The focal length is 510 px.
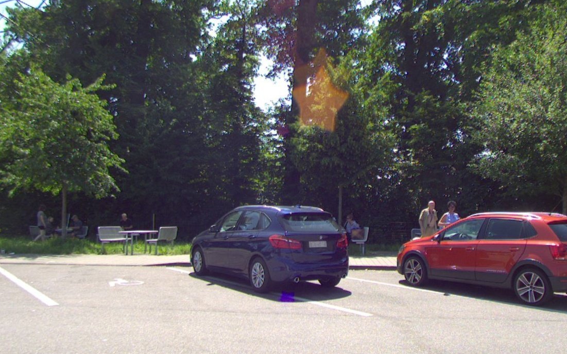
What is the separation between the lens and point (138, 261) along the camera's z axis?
13992 millimetres

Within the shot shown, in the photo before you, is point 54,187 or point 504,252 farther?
point 54,187

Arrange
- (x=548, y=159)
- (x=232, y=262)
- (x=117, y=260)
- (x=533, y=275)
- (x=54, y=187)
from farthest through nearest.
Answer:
(x=54, y=187) > (x=548, y=159) > (x=117, y=260) > (x=232, y=262) > (x=533, y=275)

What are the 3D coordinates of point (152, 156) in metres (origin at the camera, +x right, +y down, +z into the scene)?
(-6.52, -0.98, 25.60)

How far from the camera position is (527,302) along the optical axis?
27.0ft

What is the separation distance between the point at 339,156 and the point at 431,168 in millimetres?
9341

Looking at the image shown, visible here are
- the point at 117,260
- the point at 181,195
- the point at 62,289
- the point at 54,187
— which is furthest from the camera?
the point at 181,195

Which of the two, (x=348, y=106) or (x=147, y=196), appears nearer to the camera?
(x=348, y=106)

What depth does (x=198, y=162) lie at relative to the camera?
1033 inches

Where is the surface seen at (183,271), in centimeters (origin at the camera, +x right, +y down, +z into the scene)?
(-237, 215, 1202)

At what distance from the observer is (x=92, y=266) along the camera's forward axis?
12.9m

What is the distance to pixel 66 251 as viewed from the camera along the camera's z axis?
53.2 ft

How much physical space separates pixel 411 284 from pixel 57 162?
526 inches

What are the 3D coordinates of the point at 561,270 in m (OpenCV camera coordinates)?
(4.30, 1.40, 7.86)

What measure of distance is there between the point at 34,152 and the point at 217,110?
34.9 ft

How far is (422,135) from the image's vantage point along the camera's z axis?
24.7m

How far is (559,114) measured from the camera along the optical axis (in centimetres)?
1602

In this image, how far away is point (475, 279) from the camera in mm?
9107

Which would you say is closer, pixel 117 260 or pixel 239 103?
pixel 117 260

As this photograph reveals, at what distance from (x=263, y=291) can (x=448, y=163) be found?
18.1m

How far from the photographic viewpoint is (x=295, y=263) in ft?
28.8

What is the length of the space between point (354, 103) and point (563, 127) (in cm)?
669

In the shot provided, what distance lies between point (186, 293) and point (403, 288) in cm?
410
